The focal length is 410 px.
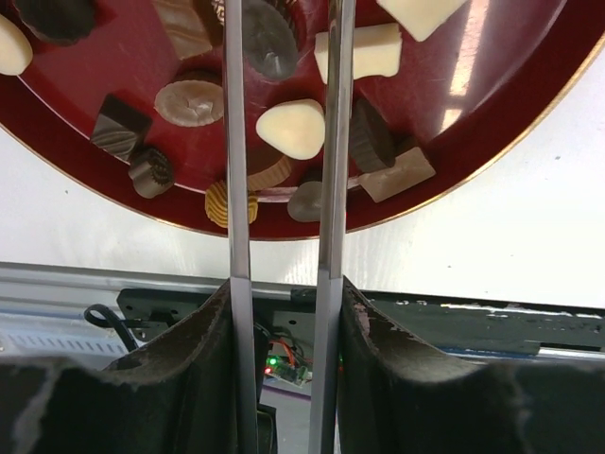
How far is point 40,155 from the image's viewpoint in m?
0.219

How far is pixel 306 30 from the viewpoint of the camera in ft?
0.609

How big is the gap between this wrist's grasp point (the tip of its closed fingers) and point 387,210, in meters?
0.098

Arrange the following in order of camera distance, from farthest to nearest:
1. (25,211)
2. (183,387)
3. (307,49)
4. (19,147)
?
(25,211)
(19,147)
(307,49)
(183,387)

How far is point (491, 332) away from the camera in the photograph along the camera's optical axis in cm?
33.1

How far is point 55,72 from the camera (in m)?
0.211

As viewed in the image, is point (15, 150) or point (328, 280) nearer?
point (328, 280)

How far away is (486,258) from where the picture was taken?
0.278 meters

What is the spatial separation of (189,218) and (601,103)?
0.742ft

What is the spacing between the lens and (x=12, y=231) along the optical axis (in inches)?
12.12

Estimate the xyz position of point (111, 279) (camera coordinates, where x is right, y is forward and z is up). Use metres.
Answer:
(-0.159, 0.336, -0.044)

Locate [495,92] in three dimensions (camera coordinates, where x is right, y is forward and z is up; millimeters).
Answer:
(92, 196, 64)

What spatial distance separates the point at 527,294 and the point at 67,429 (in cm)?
32.2

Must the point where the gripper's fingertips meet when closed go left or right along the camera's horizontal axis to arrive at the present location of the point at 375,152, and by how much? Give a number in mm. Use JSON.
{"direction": "right", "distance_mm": 40}

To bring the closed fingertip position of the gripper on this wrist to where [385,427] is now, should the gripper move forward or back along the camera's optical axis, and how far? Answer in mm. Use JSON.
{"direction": "back", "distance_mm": 83}

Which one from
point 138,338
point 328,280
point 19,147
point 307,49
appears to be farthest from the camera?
point 138,338

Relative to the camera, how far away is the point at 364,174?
21.8 centimetres

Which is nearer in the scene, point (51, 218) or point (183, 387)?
point (183, 387)

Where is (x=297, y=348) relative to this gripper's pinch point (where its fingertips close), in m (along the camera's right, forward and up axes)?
(0.000, 0.213, -0.089)

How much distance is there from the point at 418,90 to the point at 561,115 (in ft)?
0.244

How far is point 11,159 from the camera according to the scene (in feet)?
0.851

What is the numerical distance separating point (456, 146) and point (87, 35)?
18.5 centimetres

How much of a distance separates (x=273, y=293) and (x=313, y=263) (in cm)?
5.1

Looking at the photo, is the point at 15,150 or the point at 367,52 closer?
the point at 367,52

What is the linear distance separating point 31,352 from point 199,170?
1.133 ft

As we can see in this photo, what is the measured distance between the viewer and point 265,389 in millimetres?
415

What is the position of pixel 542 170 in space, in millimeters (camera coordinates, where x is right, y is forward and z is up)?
(133, 229, 31)
